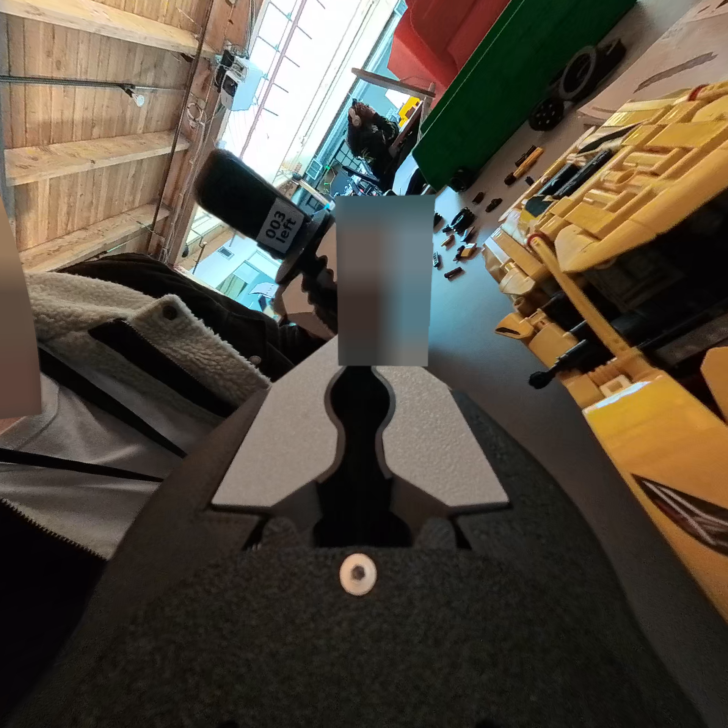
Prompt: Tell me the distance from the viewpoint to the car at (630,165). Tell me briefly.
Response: The car at (630,165) has a depth from the camera of 11.6 centimeters.

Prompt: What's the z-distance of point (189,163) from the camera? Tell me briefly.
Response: From the lens, point (189,163) is about 458.0 centimeters away.

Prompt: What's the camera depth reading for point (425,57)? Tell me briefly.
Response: Looking through the camera, point (425,57) is about 81.7 centimeters away.

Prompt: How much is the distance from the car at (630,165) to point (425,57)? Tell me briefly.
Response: The 3D distance between the car at (630,165) and point (425,57) comes to 102.5 centimeters.

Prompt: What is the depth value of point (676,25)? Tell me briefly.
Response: The depth of point (676,25) is 24.8 centimeters.

